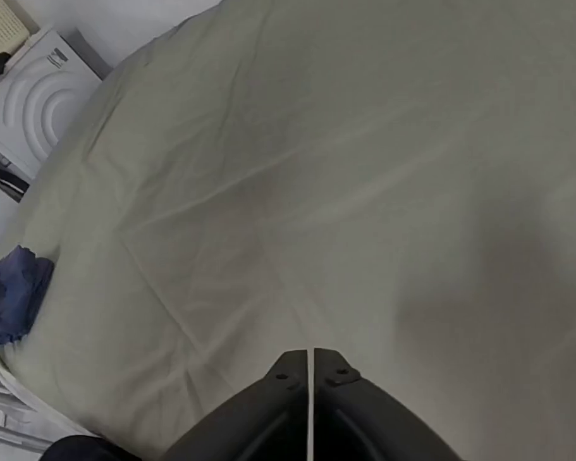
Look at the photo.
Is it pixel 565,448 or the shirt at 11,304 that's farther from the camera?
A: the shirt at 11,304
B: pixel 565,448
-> A: the shirt at 11,304
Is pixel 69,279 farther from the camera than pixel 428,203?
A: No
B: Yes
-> B: Yes
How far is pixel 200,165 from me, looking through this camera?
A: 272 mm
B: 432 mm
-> B: 432 mm
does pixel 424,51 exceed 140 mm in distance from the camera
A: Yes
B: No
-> A: Yes
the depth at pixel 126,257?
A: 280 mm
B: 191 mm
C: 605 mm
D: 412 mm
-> D: 412 mm
